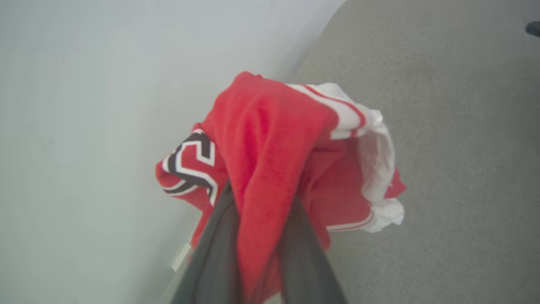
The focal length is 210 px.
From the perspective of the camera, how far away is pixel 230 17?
461 millimetres

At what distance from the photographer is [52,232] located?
34.5 cm

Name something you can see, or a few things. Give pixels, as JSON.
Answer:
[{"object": "garment", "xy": [270, 139]}]

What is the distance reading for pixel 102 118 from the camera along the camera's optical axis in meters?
0.35

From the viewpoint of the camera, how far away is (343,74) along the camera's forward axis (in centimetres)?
43.3

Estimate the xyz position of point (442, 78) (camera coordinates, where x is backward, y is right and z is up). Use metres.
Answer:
(-0.348, 0.303, 0.117)

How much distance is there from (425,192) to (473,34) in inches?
13.24

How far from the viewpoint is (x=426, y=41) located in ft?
1.30

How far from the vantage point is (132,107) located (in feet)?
1.24

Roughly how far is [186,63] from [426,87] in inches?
18.04

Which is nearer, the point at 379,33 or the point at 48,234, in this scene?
the point at 48,234

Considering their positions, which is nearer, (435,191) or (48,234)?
(435,191)

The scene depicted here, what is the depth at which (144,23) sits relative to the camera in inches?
13.57

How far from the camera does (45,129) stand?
295 mm

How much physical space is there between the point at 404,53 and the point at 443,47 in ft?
0.22

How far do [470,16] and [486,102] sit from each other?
0.22 m

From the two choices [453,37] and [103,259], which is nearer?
[453,37]

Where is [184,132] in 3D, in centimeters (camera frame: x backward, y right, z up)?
(-48.1, -19.8, 3.1)
